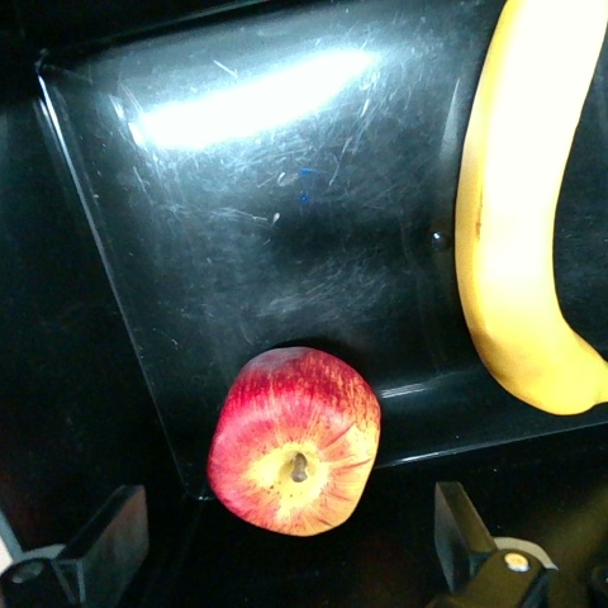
the small red apple est. width - 0.060 metres
measured distance the banana located at (x=523, y=228) to the small red apple located at (x=295, y=441) - 0.116 metres
the small red apple depth value - 0.179 metres
